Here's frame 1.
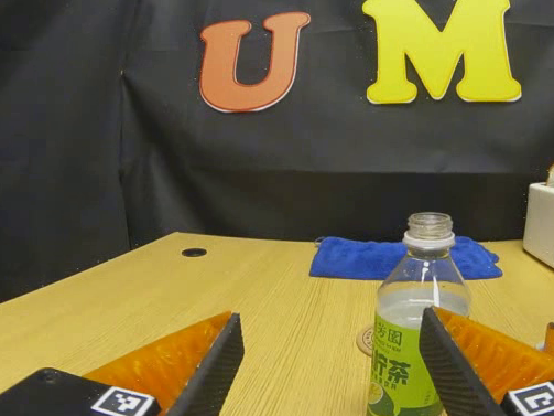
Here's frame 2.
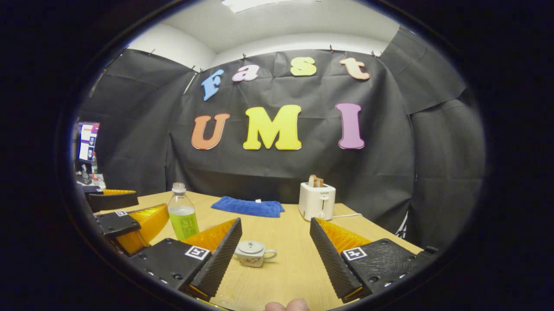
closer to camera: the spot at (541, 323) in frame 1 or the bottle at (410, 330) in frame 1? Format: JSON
{"result": "bottle at (410, 330) in frame 1"}
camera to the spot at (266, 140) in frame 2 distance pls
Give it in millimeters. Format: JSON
{"result_mm": 828}
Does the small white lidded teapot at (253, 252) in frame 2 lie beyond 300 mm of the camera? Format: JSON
{"result": false}
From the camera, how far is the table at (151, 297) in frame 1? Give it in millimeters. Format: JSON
{"result_mm": 484}
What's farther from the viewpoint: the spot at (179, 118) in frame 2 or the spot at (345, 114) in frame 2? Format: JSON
{"result": "spot at (179, 118) in frame 2"}
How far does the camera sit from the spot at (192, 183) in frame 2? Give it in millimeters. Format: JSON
{"result_mm": 977}
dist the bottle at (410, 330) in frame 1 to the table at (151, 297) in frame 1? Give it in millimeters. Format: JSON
{"result_mm": 417}
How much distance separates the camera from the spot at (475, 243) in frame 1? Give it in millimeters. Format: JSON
{"result_mm": 592}
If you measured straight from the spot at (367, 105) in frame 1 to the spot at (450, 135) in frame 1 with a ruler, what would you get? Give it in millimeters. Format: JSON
{"result_mm": 188}
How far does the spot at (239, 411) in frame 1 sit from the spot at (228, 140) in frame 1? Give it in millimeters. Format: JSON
{"result_mm": 663}
